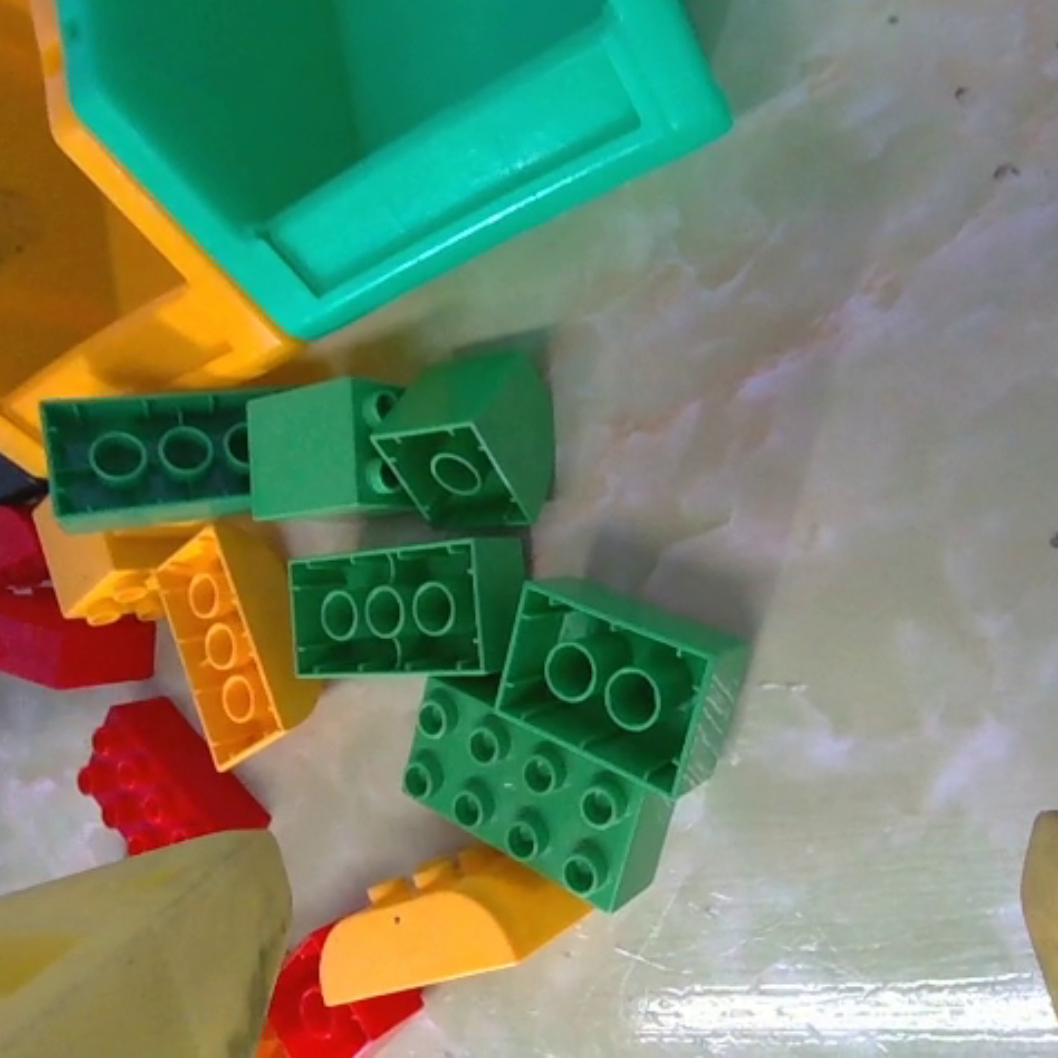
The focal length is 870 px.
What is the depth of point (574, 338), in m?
0.21
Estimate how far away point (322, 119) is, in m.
0.23
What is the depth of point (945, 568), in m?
0.17
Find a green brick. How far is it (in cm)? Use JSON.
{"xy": [489, 773], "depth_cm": 20.2}
